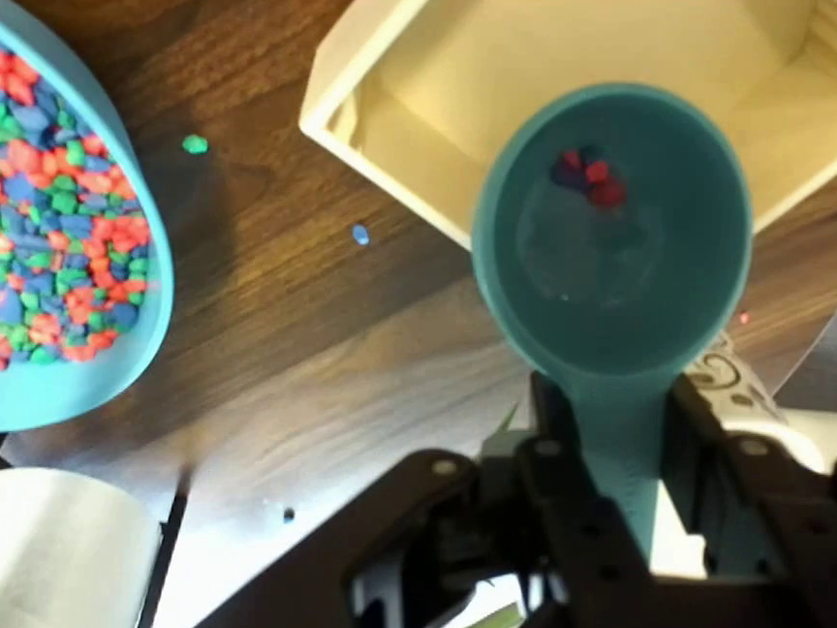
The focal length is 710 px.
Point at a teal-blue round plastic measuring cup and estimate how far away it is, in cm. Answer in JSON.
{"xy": [593, 282], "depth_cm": 17.2}
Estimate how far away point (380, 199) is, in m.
0.284
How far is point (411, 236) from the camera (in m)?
0.298
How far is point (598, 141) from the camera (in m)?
0.162
